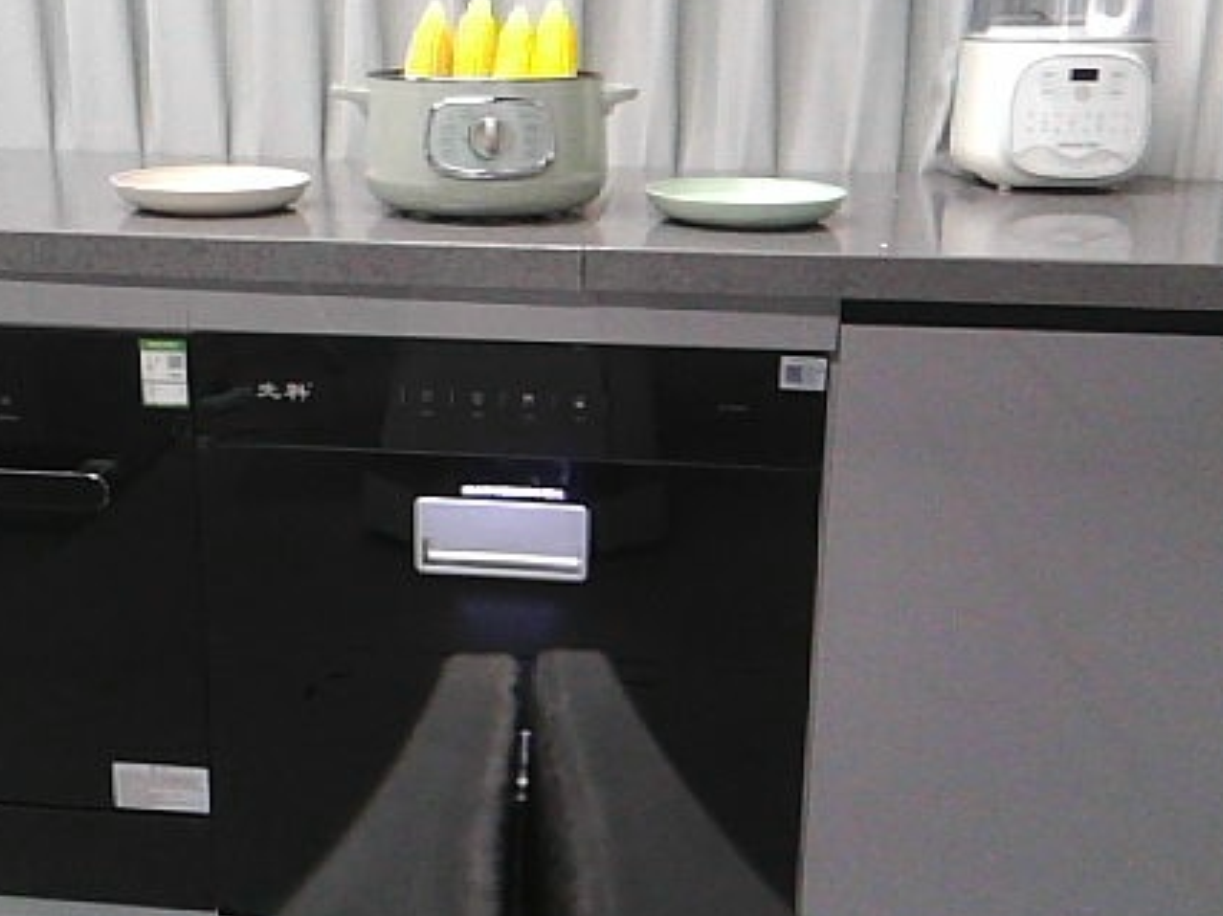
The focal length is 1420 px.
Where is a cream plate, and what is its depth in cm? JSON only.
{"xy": [196, 190], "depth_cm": 135.9}
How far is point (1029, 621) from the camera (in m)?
1.298
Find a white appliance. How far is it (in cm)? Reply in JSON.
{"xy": [1057, 53], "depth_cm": 155.6}
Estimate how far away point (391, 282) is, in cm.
127.1
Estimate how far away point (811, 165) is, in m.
1.831
